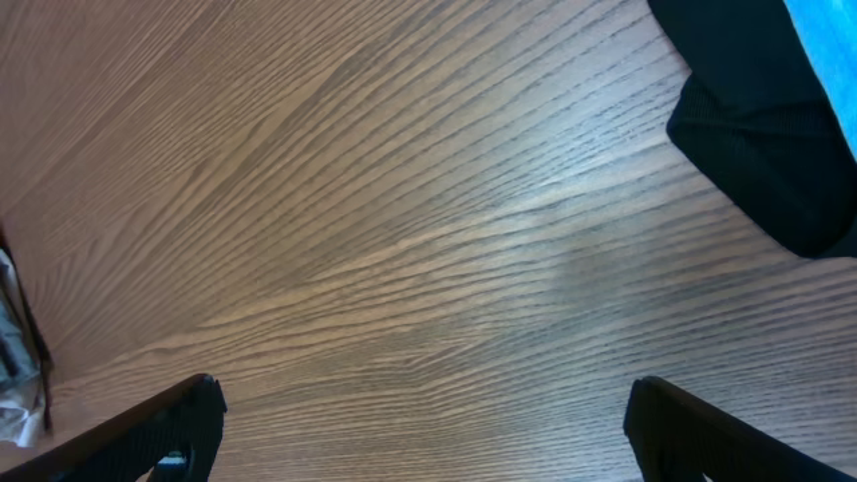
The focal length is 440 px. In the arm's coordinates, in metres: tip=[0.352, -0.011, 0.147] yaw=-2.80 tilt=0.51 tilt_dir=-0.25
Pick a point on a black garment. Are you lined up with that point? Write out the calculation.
Black garment: pixel (751, 127)
Going straight down, the gripper lands at: (548, 263)
Gap right in the image ≈ 0.081 m
Gap up in the image ≈ 0.068 m
Image right, in the arm's axes = (cos(yaw), sin(yaw)) = (cos(-2.80), sin(-2.80)) = (-0.942, -0.335)
Image up, in the arm's axes = (-sin(yaw), cos(yaw)) = (0.335, -0.942)
Move = gap right · image right + gap up · image up = 0.081 · (-0.942, -0.335) + 0.068 · (0.335, -0.942) = (-0.054, -0.091) m
New position = tip + move = (0.352, -0.011) + (-0.054, -0.091) = (0.298, -0.102) m
Length of the move = √((-0.054)² + (-0.091)²) = 0.106 m
Lined up (within 0.02 m)? 0.106 ≥ 0.02, so no
